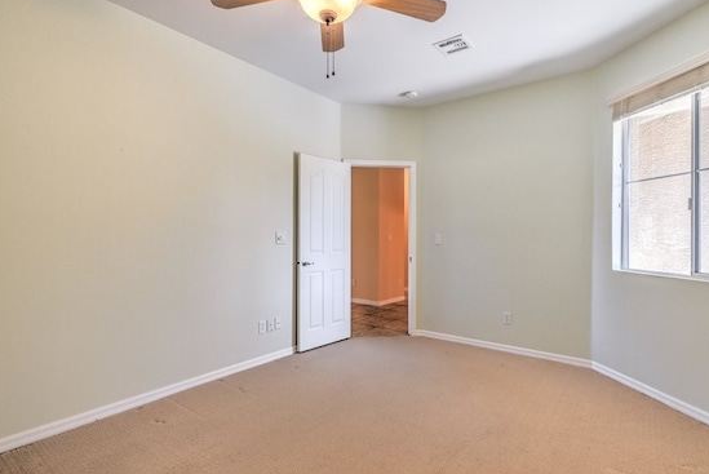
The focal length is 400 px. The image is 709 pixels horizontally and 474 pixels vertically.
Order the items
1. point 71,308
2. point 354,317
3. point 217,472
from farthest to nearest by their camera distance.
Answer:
point 354,317 → point 71,308 → point 217,472

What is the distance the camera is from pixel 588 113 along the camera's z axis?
12.1 ft

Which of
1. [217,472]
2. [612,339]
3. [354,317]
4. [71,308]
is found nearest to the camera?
[217,472]

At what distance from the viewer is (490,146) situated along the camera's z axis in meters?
4.25

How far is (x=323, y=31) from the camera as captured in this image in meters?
2.13

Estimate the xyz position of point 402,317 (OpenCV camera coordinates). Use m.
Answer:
(0.68, 1.14, 5.77)

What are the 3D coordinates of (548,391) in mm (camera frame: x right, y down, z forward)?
(1459, 1169, 3096)

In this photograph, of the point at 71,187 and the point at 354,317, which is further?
the point at 354,317

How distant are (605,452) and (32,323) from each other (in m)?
3.26

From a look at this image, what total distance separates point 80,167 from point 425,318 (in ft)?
11.9

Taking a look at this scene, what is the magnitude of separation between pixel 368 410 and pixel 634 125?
304 cm

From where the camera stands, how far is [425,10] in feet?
6.55

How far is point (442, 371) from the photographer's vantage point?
3.50 metres

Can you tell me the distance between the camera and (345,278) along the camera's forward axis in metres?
4.53

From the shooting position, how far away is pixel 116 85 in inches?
103

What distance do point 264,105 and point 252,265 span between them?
1456 millimetres

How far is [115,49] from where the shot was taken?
8.51 ft

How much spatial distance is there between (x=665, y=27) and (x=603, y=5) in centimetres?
67

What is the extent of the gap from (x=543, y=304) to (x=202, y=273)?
10.3ft

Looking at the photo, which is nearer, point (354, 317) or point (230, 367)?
point (230, 367)

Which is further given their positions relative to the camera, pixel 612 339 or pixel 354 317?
pixel 354 317

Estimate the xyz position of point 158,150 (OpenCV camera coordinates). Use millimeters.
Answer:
(-1407, -620, 2839)

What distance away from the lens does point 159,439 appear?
2296 mm
